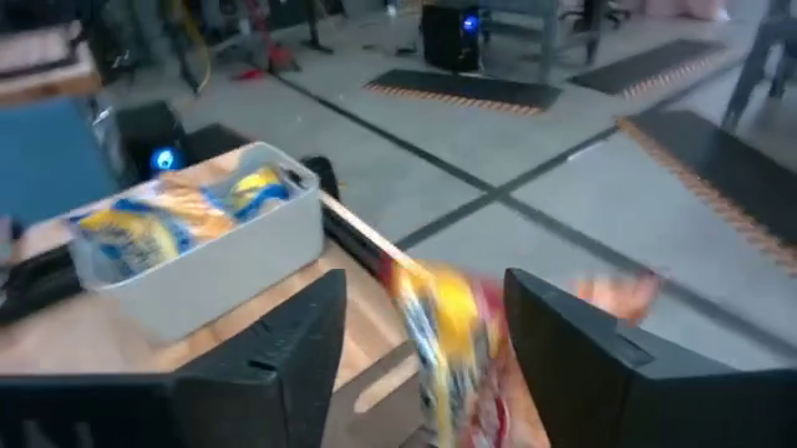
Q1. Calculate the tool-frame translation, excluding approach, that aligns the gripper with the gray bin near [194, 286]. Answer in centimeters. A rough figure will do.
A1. left 17 cm / down 10 cm

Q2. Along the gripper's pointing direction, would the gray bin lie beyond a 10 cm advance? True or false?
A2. true

